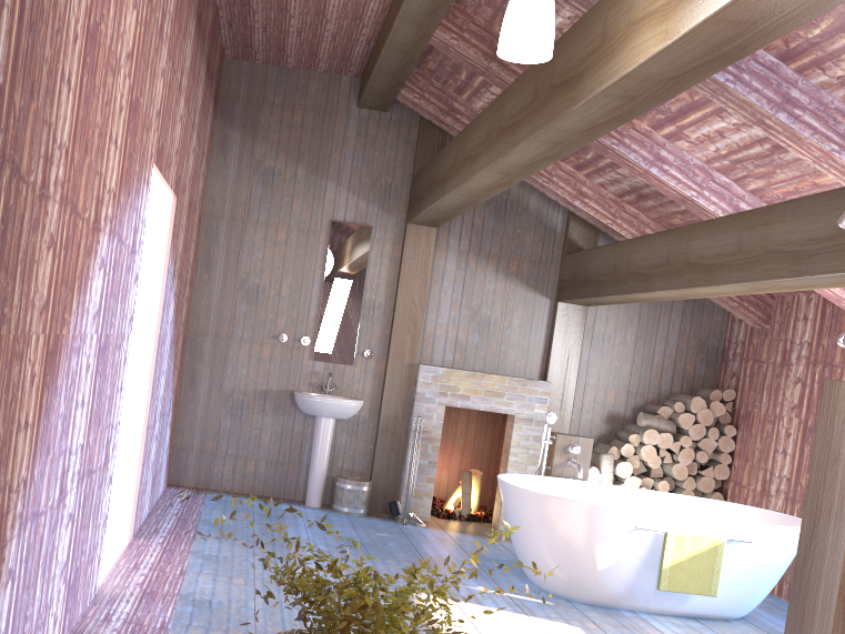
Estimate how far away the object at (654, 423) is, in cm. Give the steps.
Endpoints: (636, 417), (676, 428)
Physical size ≈ 34.2 cm
Size in pixels = √((676 - 636)² + (428 - 417)²) = 41 px
Focal length ≈ 980 px
Depth = focal length · physical size / size in pixels = 980 · 34.2 / 41 = 817.5 cm
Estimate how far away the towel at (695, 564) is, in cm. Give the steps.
Endpoints: (661, 560), (721, 568)
Physical size ≈ 35.5 cm
Size in pixels = √((721 - 661)² + (568 - 560)²) = 61 px
Depth = focal length · physical size / size in pixels = 980 · 35.5 / 61 = 570.3 cm
